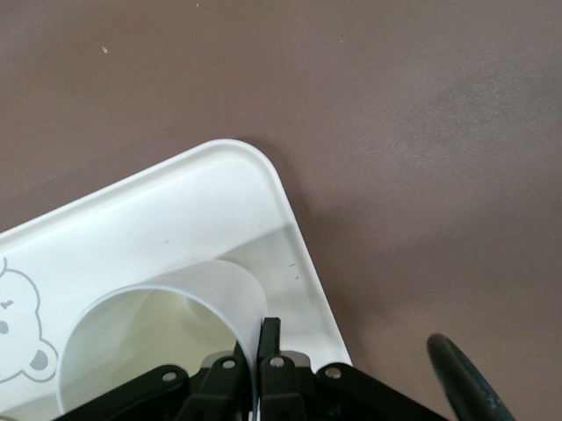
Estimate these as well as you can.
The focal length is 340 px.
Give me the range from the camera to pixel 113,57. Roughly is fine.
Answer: 8in
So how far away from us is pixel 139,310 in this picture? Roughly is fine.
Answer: 7in
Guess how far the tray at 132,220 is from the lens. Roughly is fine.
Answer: 9in
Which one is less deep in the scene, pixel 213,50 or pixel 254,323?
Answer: pixel 254,323
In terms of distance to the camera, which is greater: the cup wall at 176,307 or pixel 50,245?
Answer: pixel 50,245
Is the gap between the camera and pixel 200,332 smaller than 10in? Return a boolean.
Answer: true
